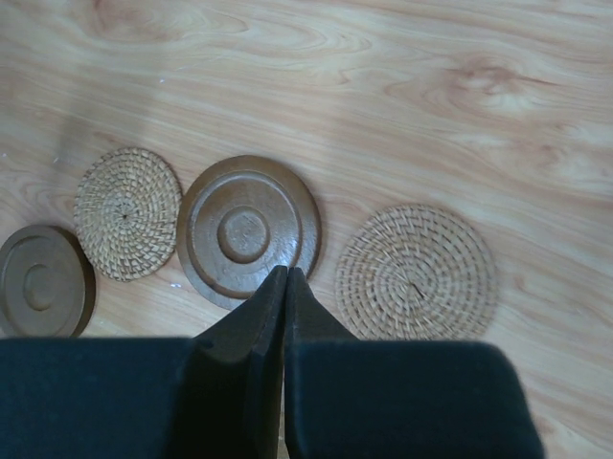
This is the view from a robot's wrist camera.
**Is the spot at pixel (422, 266) nearer the camera than the spot at pixel (201, 298) is?**
yep

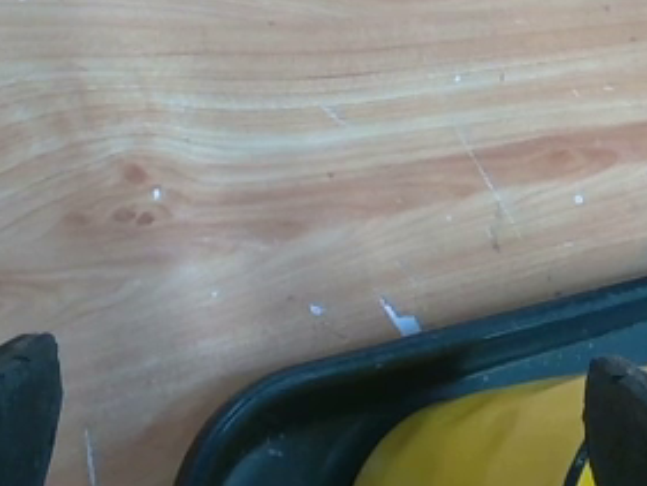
**Is the spot at pixel (1, 427) nearer the camera than the spot at pixel (293, 461) is?**
yep

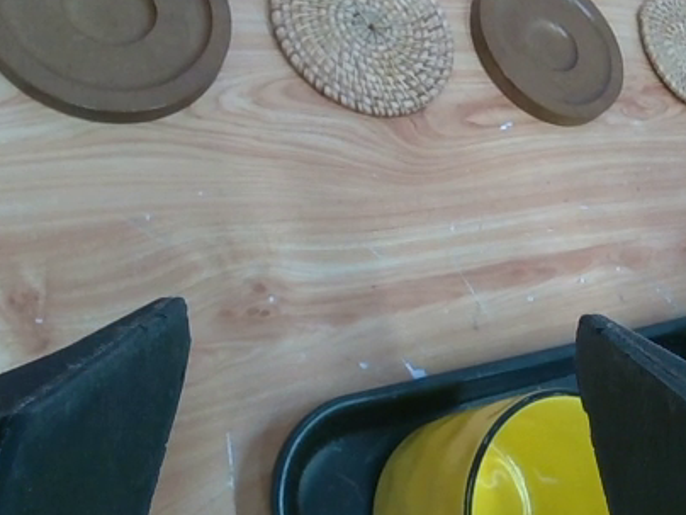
**Is the spot at pixel (461, 320) nearer the camera than the spot at pixel (664, 157) is?**
yep

